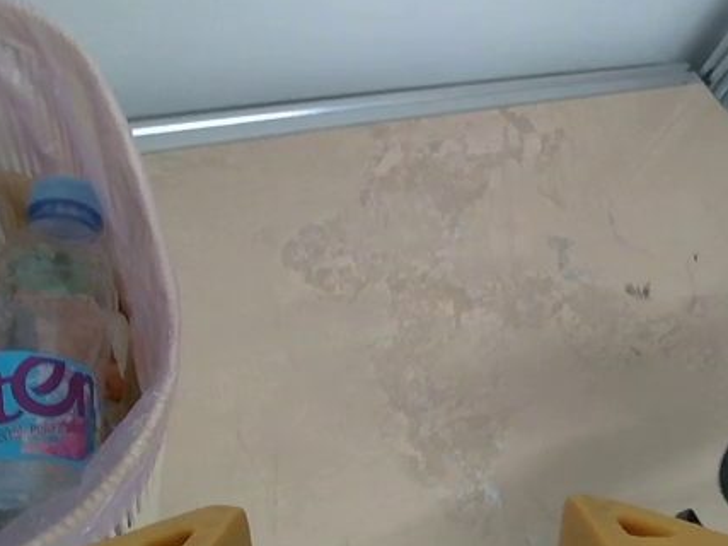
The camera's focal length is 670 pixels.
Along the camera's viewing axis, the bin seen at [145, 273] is 24.2cm out.
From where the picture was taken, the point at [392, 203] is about 66.4cm away.
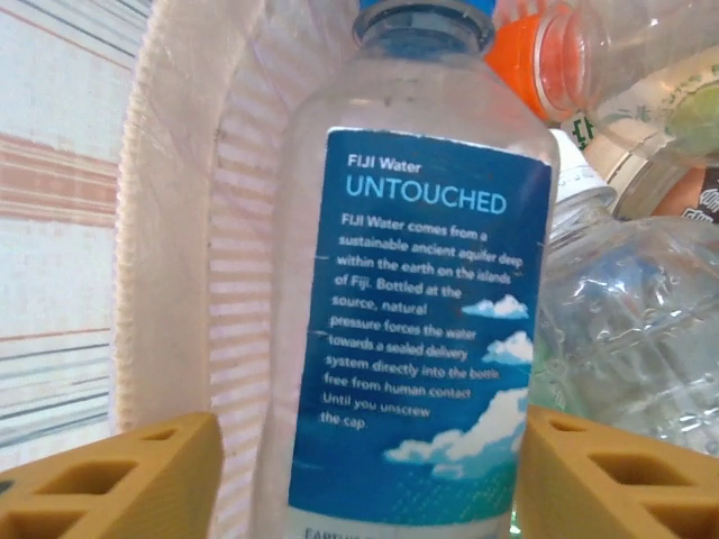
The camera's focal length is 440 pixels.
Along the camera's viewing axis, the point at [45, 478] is 6.5cm out.
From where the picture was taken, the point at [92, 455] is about 7.2cm away.
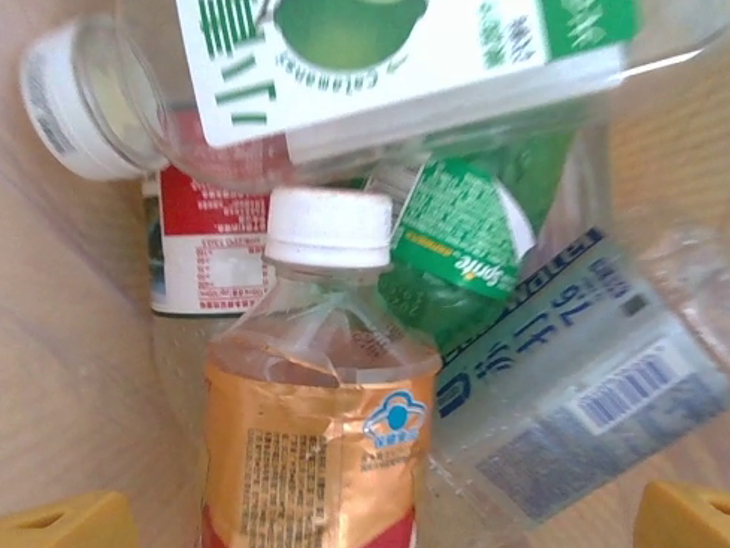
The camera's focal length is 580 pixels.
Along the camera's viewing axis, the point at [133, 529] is 9.4cm out.
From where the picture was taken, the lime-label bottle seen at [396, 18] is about 11.8cm away.
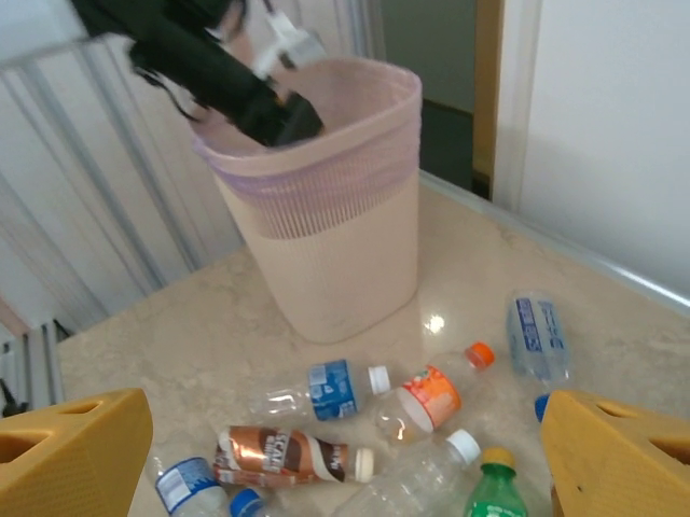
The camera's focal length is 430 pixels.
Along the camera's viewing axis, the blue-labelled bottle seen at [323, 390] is 46.6cm out.
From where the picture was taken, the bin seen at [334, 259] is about 48.6cm away.
